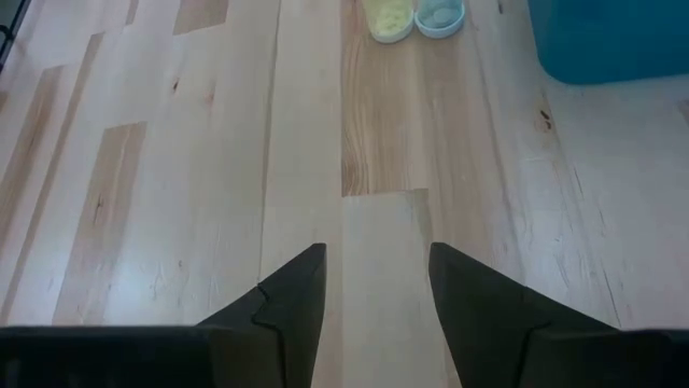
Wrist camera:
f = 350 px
Does the surface at (589, 168) appear deeper in the image than the surface at (671, 328)? Yes or no?
Yes.
How far is the surface at (643, 98) from where the picture was taken in centimetres?
About 15.8cm.
How far away does the surface at (32, 24) sit from the point where this was shot in centimetres?
About 32.8cm.
Out of the surface at (408, 25) and the surface at (505, 152), which is closer in?
The surface at (505, 152).
